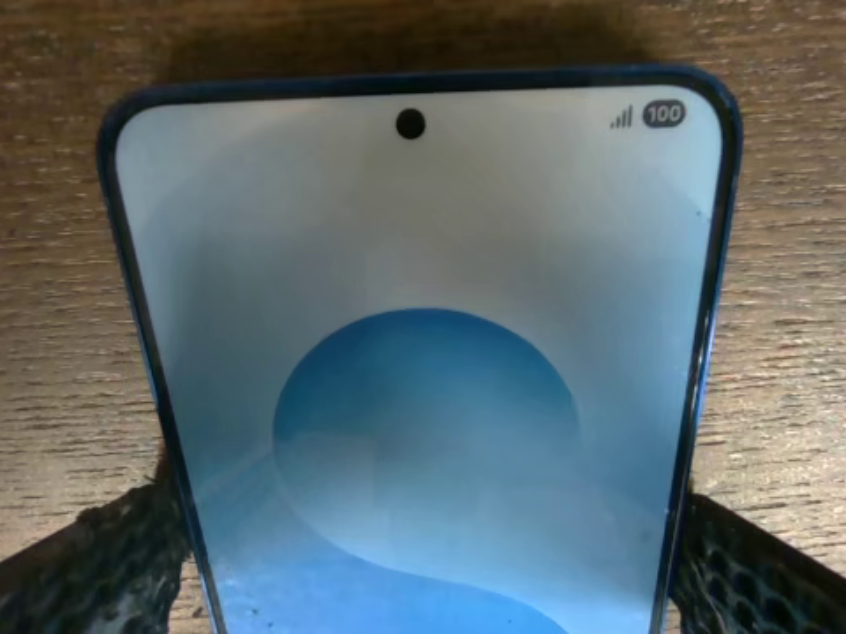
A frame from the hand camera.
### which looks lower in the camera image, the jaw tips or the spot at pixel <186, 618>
The spot at pixel <186, 618>.

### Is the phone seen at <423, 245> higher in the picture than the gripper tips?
Yes.

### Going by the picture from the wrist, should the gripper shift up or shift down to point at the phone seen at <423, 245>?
Up.

